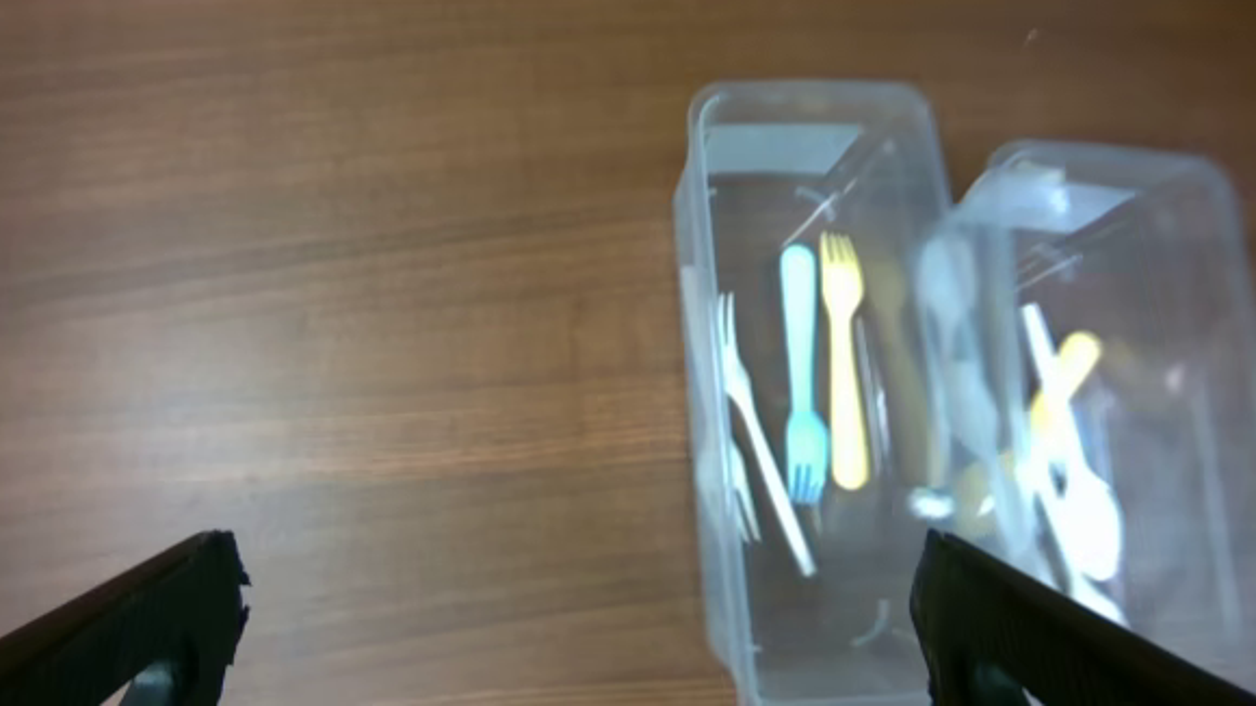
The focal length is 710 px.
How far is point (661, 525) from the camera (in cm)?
40.8
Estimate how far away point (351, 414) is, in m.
0.414
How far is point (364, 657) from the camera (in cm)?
38.2
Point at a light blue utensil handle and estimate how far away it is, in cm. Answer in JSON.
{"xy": [800, 260], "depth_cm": 45.2}
